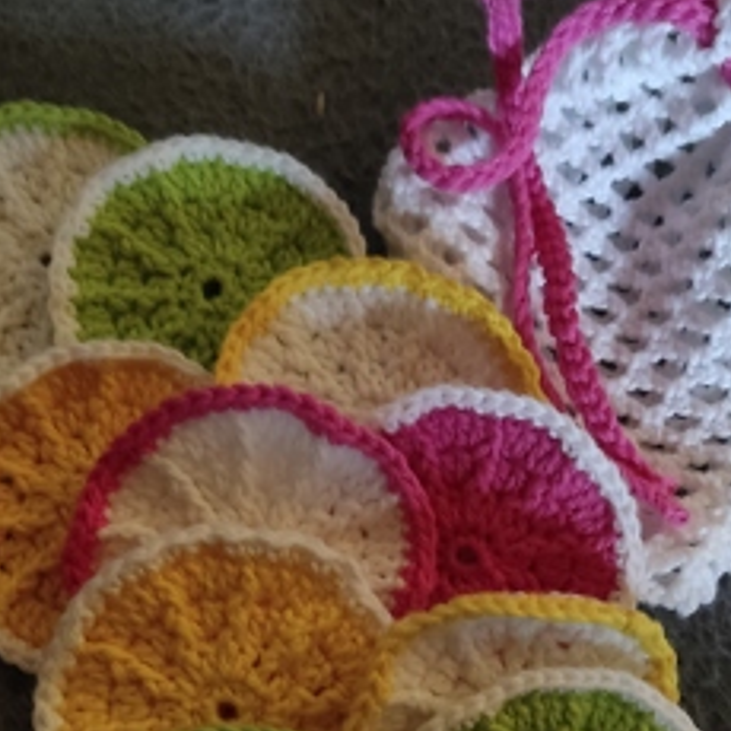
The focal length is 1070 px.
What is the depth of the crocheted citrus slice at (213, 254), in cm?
30.6
